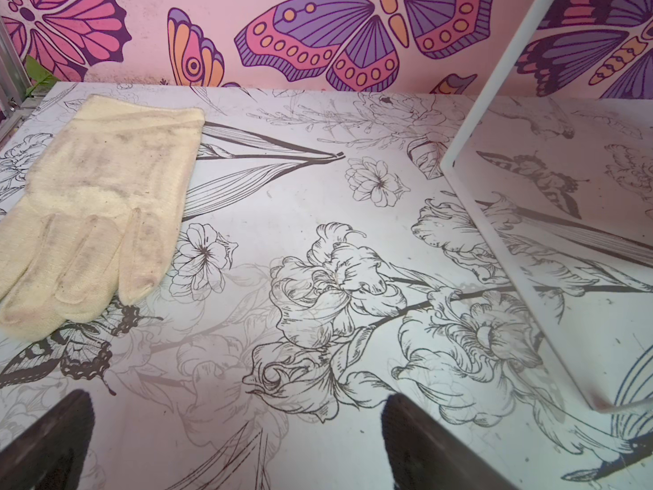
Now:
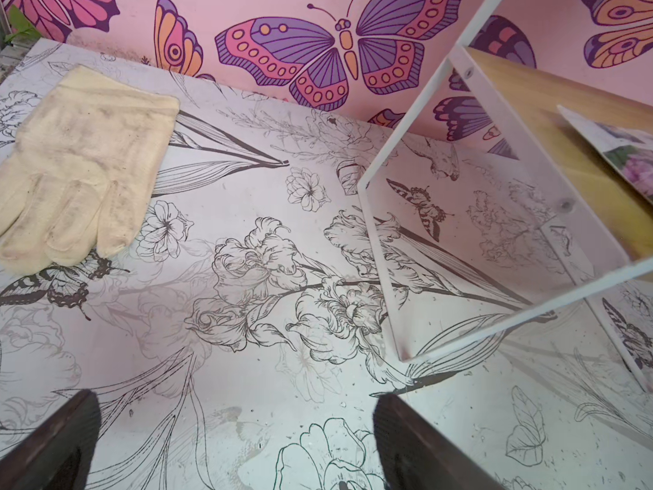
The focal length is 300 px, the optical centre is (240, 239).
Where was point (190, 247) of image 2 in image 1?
[237, 276]
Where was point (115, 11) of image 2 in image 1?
[126, 37]
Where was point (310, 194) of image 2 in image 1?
[380, 186]
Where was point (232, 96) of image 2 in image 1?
[263, 97]
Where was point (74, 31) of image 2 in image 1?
[89, 69]
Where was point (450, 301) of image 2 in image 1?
[637, 301]
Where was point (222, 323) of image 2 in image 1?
[296, 378]
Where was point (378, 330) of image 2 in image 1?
[537, 362]
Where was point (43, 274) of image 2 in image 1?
[55, 337]
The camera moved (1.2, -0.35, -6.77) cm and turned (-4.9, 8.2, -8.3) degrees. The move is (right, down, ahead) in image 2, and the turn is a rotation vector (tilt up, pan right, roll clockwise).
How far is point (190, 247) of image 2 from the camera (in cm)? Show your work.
Same point in image 1: (237, 276)
Lens distortion: small
With the camera's turn undone = (237, 276) rotated by (4.9, -8.2, 8.3) degrees = (190, 247)
Disparity in x = 190 − 190 = 0 px, too small to triangulate
Estimated depth ≈ 27.5 cm
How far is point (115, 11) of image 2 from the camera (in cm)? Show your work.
Same point in image 1: (126, 37)
Lens distortion: small, but non-square pixels can throw off triangulation
Estimated depth ≈ 39.5 cm
